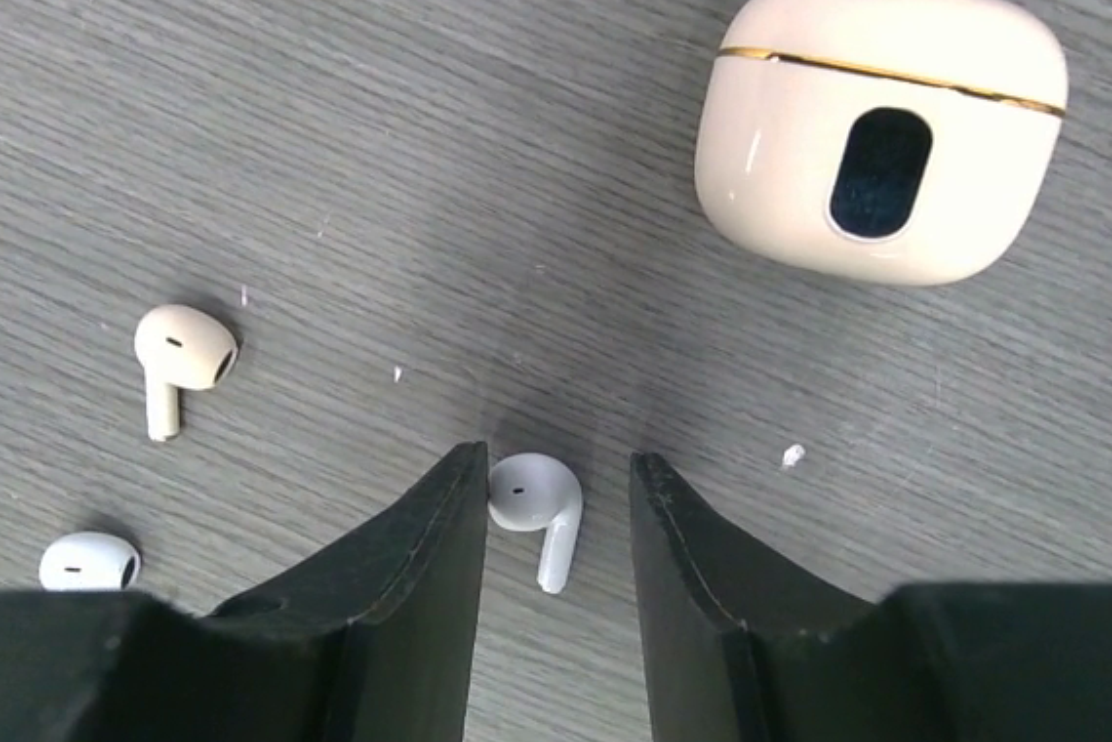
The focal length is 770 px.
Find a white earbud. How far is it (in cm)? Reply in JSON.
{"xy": [186, 350], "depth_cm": 14.4}
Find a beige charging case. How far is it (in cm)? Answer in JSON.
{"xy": [884, 108], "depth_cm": 10.9}
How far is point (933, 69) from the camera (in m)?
0.107
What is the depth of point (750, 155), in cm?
11.6
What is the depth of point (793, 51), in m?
0.111
